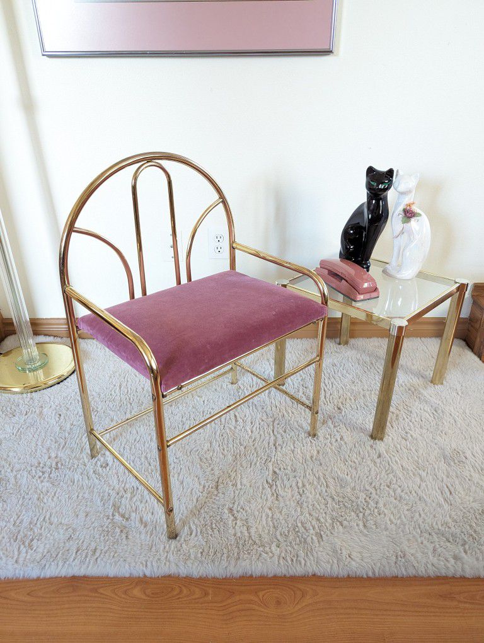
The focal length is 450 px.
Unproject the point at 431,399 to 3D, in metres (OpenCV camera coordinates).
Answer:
(0.64, 0.27, 1.52)

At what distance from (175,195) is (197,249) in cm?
22

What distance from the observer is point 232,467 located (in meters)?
1.24

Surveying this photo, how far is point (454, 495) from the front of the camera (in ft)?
3.79

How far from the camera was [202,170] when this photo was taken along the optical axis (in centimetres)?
121

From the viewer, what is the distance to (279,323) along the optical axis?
1094 mm

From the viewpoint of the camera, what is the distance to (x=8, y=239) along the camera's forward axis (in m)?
1.63

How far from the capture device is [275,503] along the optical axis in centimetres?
113

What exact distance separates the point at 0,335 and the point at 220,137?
121cm

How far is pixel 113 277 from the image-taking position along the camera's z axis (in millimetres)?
1780

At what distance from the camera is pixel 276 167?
1623mm

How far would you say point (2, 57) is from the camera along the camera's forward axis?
1426mm

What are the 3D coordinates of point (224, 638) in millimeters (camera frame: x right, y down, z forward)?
(-34, 623, 879)

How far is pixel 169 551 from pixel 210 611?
0.51ft

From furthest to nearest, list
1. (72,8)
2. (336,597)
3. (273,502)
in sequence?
(72,8)
(273,502)
(336,597)

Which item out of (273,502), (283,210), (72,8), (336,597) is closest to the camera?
(336,597)

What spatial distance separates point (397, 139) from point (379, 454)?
1088 millimetres

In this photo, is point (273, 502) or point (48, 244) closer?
point (273, 502)

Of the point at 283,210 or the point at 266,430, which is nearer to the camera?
the point at 266,430

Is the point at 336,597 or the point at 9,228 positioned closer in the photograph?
the point at 336,597

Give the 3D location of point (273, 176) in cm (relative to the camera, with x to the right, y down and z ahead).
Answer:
(12, -53, 164)

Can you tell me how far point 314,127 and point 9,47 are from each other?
102cm

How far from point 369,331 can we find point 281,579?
1158 mm
